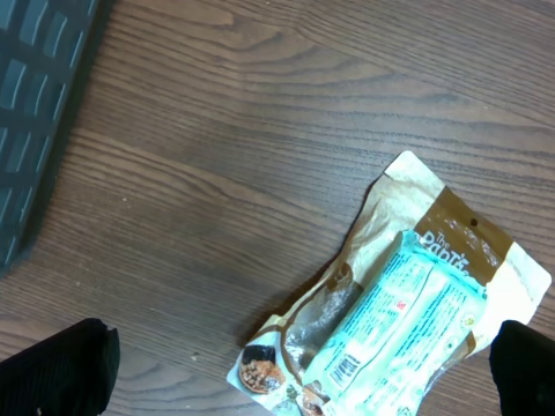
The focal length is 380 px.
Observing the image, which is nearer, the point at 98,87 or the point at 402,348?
the point at 402,348

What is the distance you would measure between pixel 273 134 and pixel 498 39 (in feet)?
0.63

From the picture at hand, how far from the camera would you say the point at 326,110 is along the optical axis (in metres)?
0.29

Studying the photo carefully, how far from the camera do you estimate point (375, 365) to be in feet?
0.81

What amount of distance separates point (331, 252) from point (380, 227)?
4.7 centimetres

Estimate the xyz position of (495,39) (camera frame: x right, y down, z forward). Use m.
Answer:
(0.172, -0.133, 0.288)

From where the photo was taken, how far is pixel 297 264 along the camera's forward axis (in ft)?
0.99

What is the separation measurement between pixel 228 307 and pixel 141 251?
0.08 m

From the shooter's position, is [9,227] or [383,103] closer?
[9,227]

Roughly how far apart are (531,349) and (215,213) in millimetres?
248

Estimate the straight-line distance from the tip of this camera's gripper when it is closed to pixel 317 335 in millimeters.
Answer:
183

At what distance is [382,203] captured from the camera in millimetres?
282

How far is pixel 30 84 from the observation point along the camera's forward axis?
21.6 centimetres

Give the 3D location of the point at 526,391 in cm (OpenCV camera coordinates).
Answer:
(5.4, 3.9, 7.8)

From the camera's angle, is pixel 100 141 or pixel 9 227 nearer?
pixel 9 227

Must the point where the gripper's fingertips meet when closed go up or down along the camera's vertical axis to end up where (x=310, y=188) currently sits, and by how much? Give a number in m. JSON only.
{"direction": "up", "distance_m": 0.049}

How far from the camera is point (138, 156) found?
299mm

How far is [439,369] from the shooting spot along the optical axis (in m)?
0.25

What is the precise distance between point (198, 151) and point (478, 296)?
0.752ft

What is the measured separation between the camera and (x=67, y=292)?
30.8 centimetres

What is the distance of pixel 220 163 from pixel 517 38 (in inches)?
10.03

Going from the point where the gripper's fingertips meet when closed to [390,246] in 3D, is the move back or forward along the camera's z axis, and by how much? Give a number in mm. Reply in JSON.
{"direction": "forward", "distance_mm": 173}

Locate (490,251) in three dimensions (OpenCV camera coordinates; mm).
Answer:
(162, 33, 278)

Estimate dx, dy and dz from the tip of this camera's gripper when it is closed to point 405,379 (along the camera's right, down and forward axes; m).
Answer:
(0.082, 0.080, 0.149)

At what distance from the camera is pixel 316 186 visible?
0.977 feet
